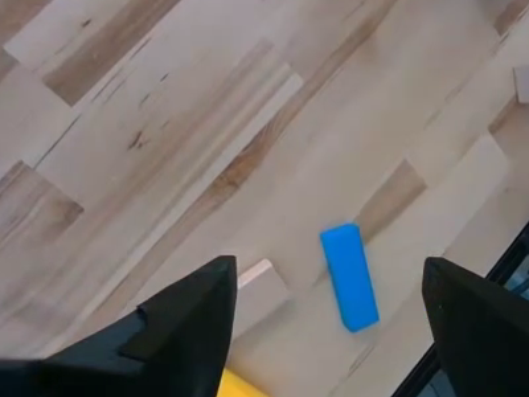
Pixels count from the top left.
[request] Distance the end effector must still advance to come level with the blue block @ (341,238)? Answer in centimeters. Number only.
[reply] 17.8
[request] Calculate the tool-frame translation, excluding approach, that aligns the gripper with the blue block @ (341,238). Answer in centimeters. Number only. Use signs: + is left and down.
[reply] -1.9, 7.0
